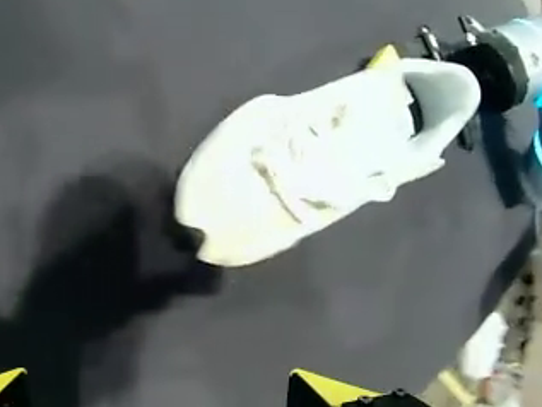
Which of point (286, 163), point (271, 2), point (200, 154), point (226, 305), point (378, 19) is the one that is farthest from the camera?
point (378, 19)

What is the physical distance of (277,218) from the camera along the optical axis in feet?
0.754

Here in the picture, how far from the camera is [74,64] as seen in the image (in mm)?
239

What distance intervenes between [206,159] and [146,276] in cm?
10.2

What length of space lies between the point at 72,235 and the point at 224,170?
124 mm

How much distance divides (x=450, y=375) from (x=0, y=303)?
2.127m

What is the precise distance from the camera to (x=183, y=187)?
23.5 cm

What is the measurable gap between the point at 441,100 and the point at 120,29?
29.0cm

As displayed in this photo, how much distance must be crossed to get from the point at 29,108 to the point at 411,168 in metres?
0.282

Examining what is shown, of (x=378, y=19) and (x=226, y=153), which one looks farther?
(x=378, y=19)

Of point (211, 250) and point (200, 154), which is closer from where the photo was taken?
point (211, 250)

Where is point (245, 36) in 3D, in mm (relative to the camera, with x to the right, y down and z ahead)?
(-15, -151, 305)

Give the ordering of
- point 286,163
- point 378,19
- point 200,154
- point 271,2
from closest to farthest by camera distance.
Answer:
1. point 286,163
2. point 200,154
3. point 271,2
4. point 378,19

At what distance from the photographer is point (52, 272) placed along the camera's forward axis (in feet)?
0.750

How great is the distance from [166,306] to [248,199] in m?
0.116

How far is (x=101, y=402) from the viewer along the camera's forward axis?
0.791ft

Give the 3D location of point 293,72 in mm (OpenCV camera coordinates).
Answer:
(26, -121, 325)

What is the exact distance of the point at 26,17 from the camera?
0.724 feet

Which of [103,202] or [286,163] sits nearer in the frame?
[286,163]

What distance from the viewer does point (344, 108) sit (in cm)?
23.2

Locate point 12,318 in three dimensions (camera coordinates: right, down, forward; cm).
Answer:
(-19.2, 8.7, 21.2)

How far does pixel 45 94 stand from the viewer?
22.9 cm

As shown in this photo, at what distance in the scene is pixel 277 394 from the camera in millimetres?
314
